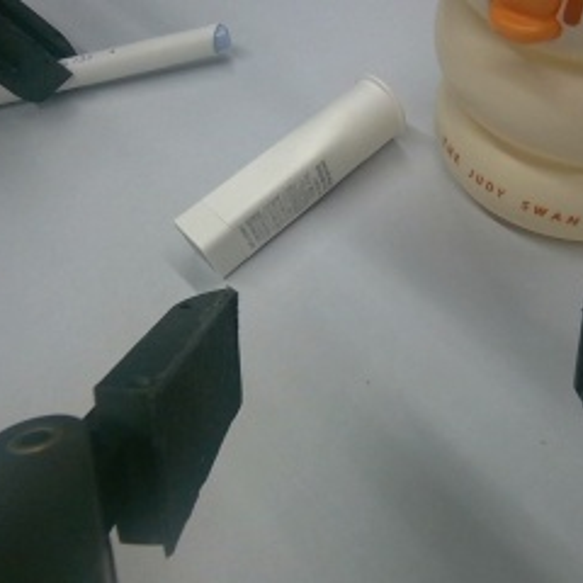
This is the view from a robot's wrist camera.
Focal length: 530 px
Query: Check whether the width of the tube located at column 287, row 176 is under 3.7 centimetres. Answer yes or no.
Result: yes
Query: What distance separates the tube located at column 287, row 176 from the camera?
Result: 18 centimetres
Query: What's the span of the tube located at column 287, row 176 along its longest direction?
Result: 9 centimetres
